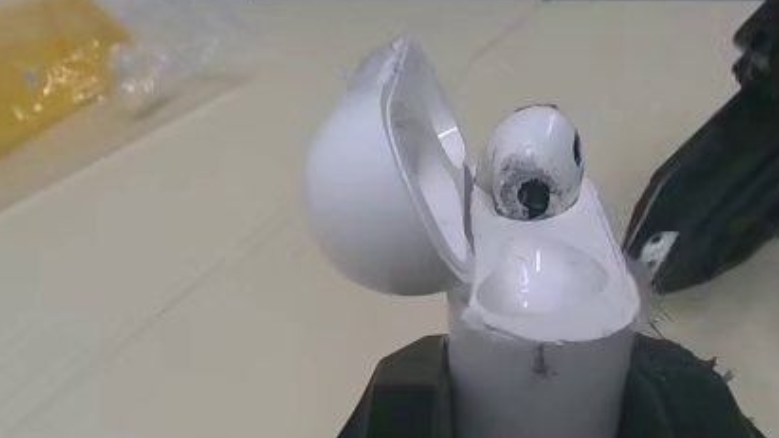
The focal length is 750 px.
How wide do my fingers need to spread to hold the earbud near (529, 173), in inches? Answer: 0.4 inches
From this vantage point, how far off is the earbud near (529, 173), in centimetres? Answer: 8.3 centimetres
